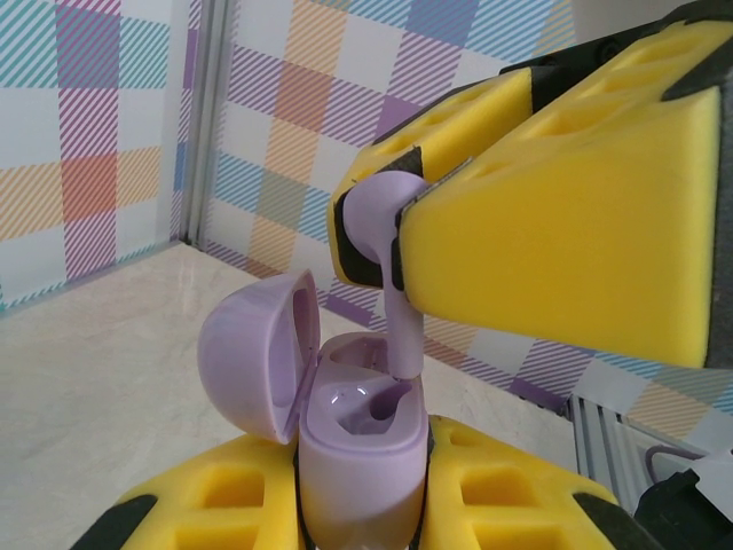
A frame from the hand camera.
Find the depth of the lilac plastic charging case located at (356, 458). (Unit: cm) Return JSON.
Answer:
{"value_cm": 6.0}
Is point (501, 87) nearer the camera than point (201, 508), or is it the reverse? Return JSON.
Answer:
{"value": "point (201, 508)"}
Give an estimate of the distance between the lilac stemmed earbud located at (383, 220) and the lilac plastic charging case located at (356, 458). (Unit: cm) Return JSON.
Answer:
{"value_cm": 3.3}
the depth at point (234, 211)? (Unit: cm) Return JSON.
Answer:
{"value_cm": 83.4}
